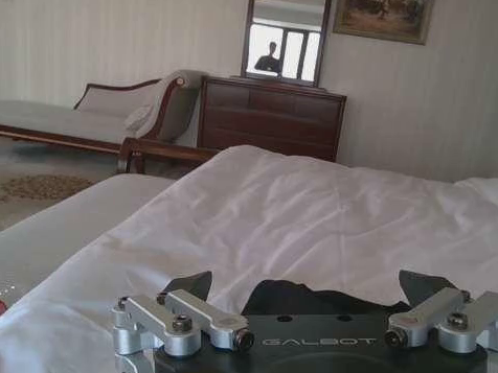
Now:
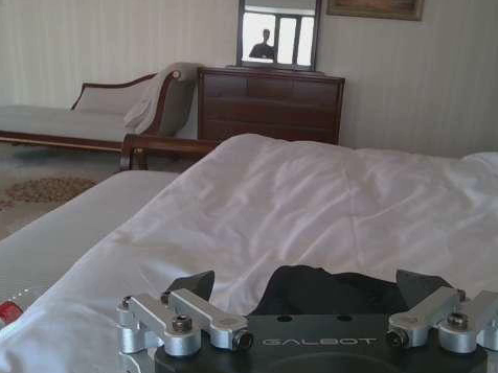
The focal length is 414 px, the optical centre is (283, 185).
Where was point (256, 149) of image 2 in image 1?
[253, 161]
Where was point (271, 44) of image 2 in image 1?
[277, 57]
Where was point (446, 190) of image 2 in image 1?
[435, 214]
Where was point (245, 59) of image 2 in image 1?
[250, 70]
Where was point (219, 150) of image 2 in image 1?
[215, 160]
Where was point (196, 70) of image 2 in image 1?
[200, 78]
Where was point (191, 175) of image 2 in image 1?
[186, 183]
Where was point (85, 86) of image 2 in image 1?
[89, 86]
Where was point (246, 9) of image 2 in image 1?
[254, 22]
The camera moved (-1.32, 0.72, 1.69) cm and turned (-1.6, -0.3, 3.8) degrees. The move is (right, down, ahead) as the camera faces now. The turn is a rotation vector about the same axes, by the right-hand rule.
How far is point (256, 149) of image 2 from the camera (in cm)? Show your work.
Same point in image 1: (253, 161)
Lens distortion: small
Without the rotation = (253, 161) rotated by (1.6, 0.3, -3.8) degrees = (253, 151)
Parallax in x = 253 − 256 = -3 px, too small to triangulate
Depth by eye ≈ 155.8 cm
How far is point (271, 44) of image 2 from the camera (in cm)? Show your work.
Same point in image 1: (277, 57)
Lens distortion: small
Without the rotation = (277, 57) rotated by (1.6, 0.3, -3.8) degrees = (270, 45)
Parallax in x = 270 − 271 = -1 px, too small to triangulate
Depth by eye ≈ 351.2 cm
